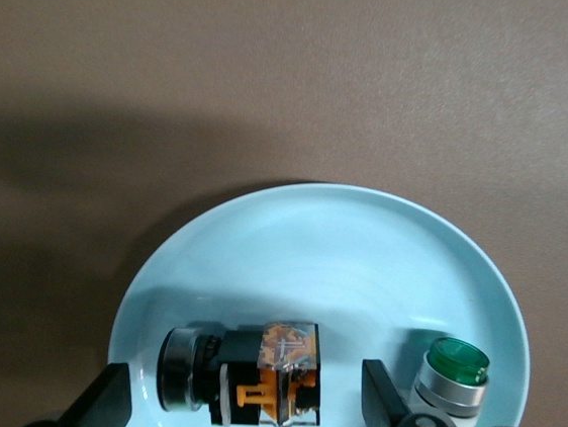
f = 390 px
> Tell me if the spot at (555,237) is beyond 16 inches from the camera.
No
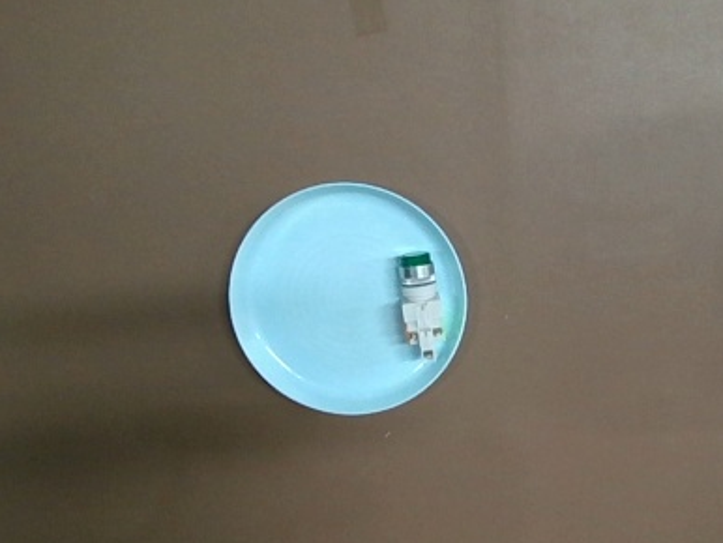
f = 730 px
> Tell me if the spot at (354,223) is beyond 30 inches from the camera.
No
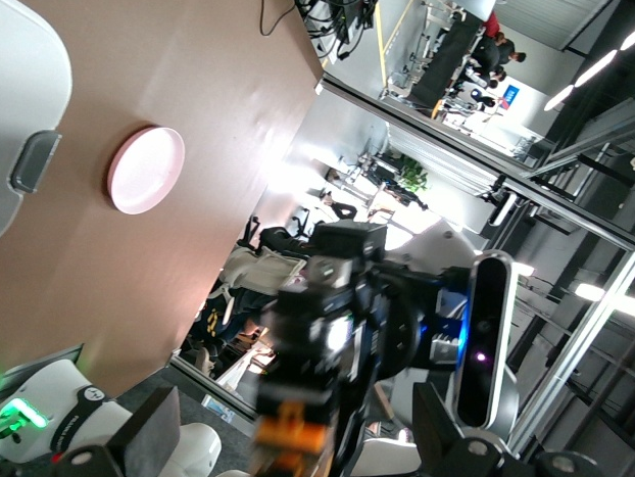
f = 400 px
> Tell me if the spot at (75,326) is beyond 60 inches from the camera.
No
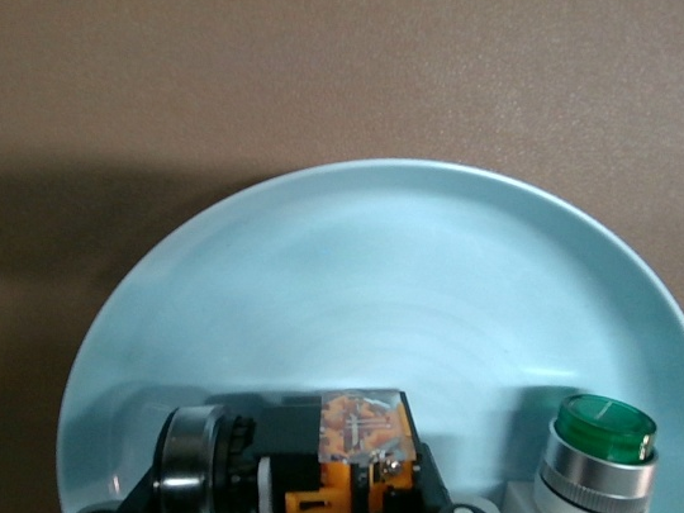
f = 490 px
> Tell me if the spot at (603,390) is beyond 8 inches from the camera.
No
